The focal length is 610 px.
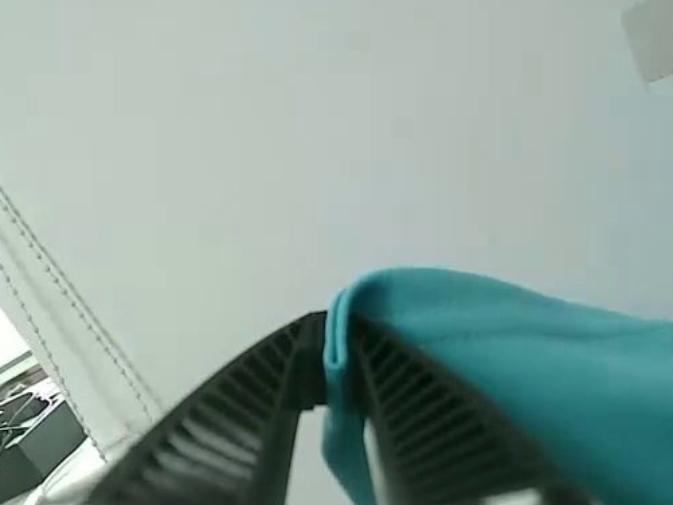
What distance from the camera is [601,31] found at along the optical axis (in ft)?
1.490

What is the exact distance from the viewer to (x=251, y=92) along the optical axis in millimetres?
503

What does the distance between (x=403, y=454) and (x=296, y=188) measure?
0.442 metres

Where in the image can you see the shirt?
(571,398)

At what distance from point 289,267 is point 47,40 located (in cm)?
27.3

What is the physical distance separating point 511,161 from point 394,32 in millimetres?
142

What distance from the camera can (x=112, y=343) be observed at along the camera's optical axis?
592 millimetres

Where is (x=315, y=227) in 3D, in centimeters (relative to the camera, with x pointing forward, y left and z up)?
(53.2, 1.9, 2.2)

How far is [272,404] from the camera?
0.105m

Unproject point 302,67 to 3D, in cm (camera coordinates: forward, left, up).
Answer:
(49.2, 2.8, 15.1)

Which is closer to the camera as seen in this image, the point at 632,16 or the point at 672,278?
the point at 632,16

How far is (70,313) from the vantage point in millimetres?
588

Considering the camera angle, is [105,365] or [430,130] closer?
[430,130]

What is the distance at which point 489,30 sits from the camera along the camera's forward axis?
1.532 ft

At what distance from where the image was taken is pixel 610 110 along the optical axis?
469mm

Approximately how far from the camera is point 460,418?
99 millimetres

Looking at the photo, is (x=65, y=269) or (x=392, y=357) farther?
(x=65, y=269)

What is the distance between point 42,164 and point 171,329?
18.5cm
